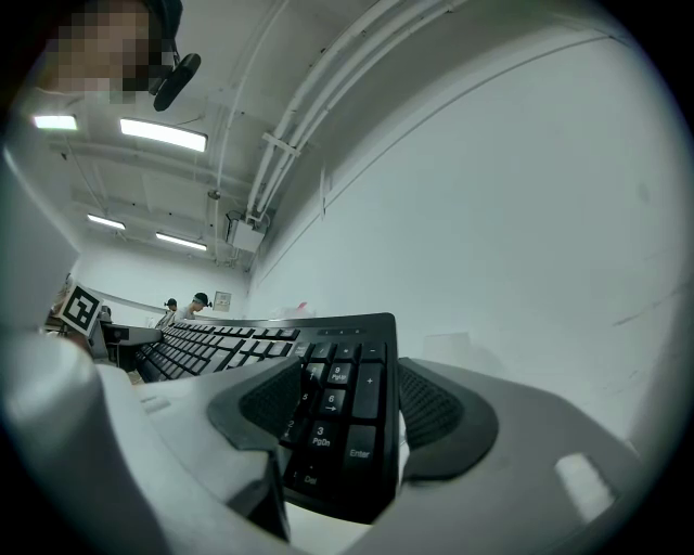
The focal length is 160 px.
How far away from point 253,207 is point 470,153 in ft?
8.624

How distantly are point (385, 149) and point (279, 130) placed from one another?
40.96 inches

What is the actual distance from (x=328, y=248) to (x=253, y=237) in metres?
2.441

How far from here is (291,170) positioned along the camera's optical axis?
7.593 ft

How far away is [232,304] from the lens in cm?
429.9

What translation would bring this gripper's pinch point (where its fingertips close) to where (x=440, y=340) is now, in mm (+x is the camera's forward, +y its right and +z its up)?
(233, 229, -102)

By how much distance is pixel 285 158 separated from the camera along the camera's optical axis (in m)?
1.419

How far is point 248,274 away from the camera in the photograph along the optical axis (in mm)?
4830

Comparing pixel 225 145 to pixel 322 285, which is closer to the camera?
pixel 322 285

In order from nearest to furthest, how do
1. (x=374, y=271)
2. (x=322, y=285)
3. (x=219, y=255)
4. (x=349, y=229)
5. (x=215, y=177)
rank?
(x=374, y=271)
(x=349, y=229)
(x=322, y=285)
(x=215, y=177)
(x=219, y=255)

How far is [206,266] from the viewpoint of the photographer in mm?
3944

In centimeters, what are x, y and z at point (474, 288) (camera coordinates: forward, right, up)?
(41.2, 37.8, -4.1)

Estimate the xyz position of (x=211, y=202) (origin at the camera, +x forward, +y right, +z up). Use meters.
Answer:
(2.568, -2.691, 1.461)

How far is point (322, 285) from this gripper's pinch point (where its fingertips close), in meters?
1.008

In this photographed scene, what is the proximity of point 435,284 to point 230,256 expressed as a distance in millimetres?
5089

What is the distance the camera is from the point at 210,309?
3.819 m

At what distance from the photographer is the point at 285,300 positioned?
1.663 metres

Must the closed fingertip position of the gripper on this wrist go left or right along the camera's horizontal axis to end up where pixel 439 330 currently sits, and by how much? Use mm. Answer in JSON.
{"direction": "right", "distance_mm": 304}

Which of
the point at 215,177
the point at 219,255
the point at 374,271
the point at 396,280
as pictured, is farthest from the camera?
the point at 219,255

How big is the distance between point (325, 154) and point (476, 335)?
7.633 ft

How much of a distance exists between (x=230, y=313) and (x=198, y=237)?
2.304 metres

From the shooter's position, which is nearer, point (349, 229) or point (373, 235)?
point (373, 235)

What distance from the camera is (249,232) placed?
270.2 centimetres

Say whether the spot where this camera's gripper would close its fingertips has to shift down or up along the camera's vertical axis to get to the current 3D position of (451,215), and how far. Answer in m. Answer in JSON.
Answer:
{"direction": "up", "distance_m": 0.267}

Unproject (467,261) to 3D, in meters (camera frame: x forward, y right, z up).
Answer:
(0.442, 0.378, 0.042)

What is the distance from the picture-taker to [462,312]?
1.398 ft

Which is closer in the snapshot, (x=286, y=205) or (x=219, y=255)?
(x=286, y=205)
